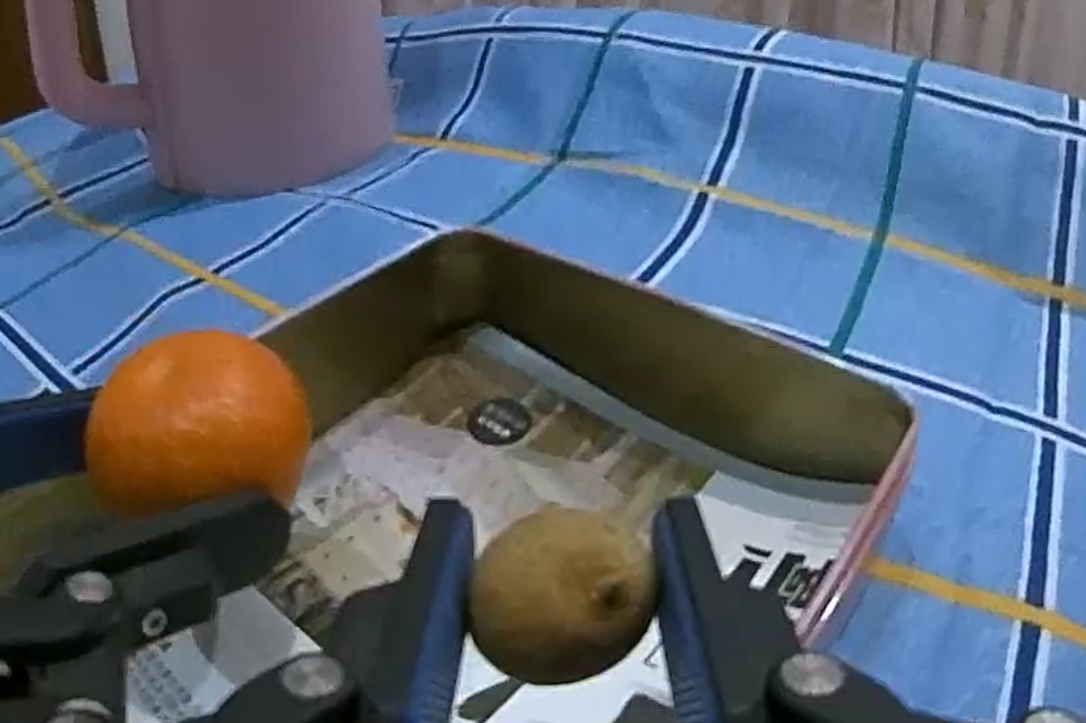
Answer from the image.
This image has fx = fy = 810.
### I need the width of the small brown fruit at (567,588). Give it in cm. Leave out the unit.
2.4

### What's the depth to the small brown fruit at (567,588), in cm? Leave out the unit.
10.2

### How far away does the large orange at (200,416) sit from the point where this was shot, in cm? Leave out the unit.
13.9

